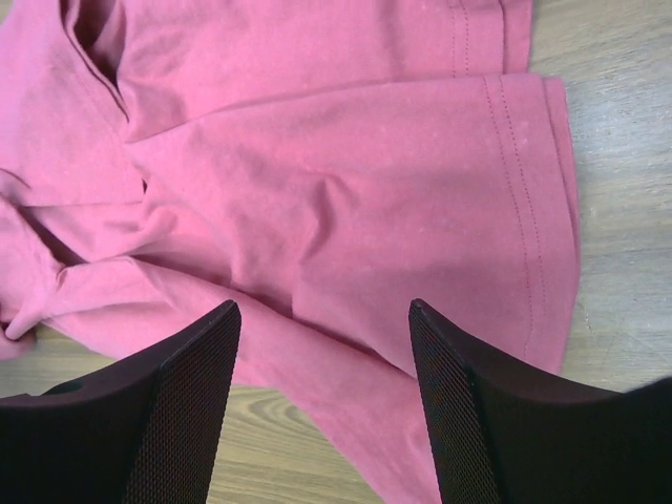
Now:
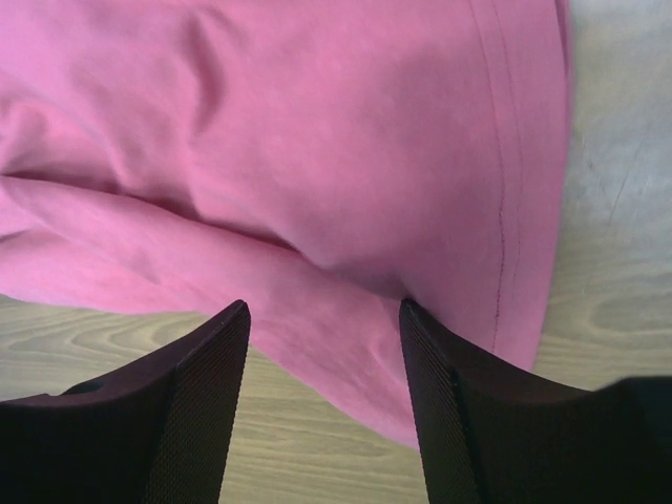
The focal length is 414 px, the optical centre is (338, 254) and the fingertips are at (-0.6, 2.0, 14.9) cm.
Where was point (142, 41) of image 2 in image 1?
[285, 193]
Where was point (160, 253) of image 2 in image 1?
[257, 339]
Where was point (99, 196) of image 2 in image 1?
[216, 288]
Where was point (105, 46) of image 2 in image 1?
[259, 192]
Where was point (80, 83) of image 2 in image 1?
[232, 212]
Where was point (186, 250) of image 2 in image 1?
[280, 340]
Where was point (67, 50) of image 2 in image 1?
[231, 191]
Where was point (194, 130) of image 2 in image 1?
[306, 255]
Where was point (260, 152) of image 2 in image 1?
[354, 277]
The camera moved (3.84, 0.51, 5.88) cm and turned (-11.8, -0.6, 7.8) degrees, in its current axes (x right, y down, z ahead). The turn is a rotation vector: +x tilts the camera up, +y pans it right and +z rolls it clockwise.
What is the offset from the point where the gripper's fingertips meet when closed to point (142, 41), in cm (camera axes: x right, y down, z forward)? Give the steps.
In image 1: (285, 193)
Lens distortion: small
Without the rotation = (285, 193) rotated by (11.8, 0.6, -7.8) degrees = (273, 110)
Disparity in x = 273 − 142 = 131 px
Pixels from centre = 273 − 338 = -65 px
Depth = (focal length × move right − pixels from centre × move ahead) ÷ disparity = (414 × 3.84 − (-65) × 5.88) ÷ 131 = (1589.76 − (-382.2)) ÷ 131 = 1971.96 ÷ 131 = 15.1 cm
Right of the camera = (x − centre x) × depth ÷ focal length = (142 − 338) × 15.1 ÷ 414 = -7.1 cm
Down from the camera = (y − centre y) × depth ÷ focal length = (41 − 254) × 15.1 ÷ 414 = -7.8 cm
From the fingertips = (right, down, depth) − fingertips = (-7.1, -7.8, 15.1) − (-0.6, 2.0, 14.9) = (-6.5, -9.8, 0.2) cm
Between the fingers? no
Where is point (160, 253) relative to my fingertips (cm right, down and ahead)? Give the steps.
In image 1: (257, 339)
Lens distortion: small
Without the rotation = (257, 339) rotated by (11.8, 0.6, -7.8) degrees = (270, 262)
Disparity in x = 270 − 160 = 110 px
Pixels from centre = 270 − 338 = -68 px
Depth = (focal length × move right − pixels from centre × move ahead) ÷ disparity = (414 × 3.84 − (-68) × 5.88) ÷ 110 = (1589.76 − (-399.84)) ÷ 110 = 1989.6 ÷ 110 = 18.1 cm
Right of the camera = (x − centre x) × depth ÷ focal length = (160 − 338) × 18.1 ÷ 414 = -7.8 cm
Down from the camera = (y − centre y) × depth ÷ focal length = (253 − 254) × 18.1 ÷ 414 = 0.0 cm
From the fingertips = (right, down, depth) − fingertips = (-7.8, 0.0, 18.1) − (-0.6, 2.0, 14.9) = (-7.2, -2.0, 3.2) cm
Between the fingers? no
